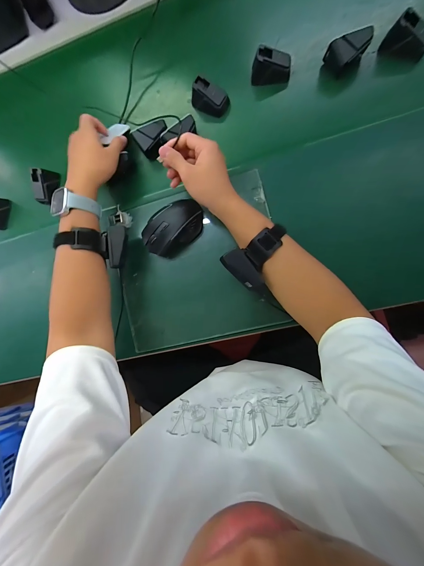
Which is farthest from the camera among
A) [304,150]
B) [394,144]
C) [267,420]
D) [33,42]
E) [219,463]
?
[304,150]

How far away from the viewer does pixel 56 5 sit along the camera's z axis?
523mm

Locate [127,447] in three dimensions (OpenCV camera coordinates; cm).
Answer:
(-9.3, 18.0, 25.8)

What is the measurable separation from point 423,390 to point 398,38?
1.734 ft

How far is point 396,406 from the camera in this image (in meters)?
0.216

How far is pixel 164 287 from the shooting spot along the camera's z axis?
0.447m

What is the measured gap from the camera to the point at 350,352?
10.67 inches

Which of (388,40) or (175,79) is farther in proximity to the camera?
(175,79)

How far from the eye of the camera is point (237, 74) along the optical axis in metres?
0.452

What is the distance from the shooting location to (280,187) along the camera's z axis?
77.6 cm

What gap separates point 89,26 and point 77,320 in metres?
0.616

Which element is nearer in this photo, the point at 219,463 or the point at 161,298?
the point at 219,463

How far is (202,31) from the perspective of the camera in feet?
1.493

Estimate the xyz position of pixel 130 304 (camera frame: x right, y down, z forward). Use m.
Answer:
(-0.157, 0.041, 0.449)

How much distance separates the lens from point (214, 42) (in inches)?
17.89

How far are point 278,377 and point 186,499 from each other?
243mm

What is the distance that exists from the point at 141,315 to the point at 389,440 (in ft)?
1.268

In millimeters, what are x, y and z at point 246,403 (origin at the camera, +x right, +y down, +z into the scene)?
(55, 194, 378)

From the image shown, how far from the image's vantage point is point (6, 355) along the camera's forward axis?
515 mm

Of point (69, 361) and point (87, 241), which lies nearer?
point (69, 361)

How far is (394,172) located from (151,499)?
62.8 cm

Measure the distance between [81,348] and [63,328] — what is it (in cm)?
5.0

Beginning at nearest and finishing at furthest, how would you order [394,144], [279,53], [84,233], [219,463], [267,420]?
[219,463], [267,420], [84,233], [279,53], [394,144]
